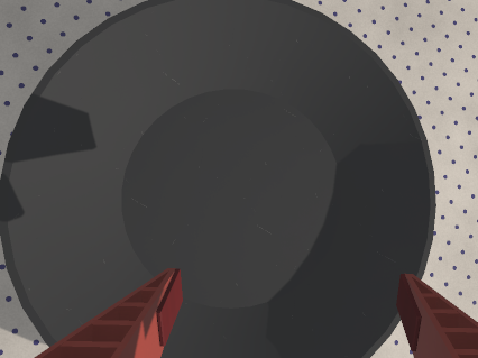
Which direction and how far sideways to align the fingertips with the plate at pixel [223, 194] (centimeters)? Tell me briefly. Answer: For the plate: 3.2 cm to the left.
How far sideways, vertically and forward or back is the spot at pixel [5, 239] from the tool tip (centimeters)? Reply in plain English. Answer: Looks like 10.6 cm to the left, 0.8 cm up and 1.8 cm forward.
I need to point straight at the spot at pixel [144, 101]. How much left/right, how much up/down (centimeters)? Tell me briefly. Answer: Just 6.6 cm to the left and 4.9 cm up.
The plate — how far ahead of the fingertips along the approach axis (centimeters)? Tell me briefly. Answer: 5.9 cm forward.
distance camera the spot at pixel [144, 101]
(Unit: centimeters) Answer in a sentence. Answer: It's 18.6 cm away.
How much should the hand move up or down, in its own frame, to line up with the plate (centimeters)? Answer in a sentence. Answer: Jog 0.7 cm up.
